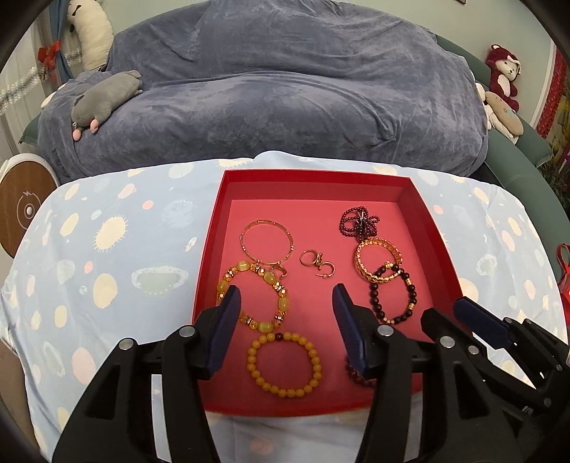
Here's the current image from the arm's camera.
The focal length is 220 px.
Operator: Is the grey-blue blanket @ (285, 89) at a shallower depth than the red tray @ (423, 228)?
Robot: nope
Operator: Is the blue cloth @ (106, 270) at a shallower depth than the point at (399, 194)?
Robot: yep
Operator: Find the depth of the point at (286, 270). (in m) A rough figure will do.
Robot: 0.22
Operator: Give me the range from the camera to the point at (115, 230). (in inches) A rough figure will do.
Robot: 10
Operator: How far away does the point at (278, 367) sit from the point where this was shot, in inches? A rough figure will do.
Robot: 6
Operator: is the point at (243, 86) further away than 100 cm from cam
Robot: nope
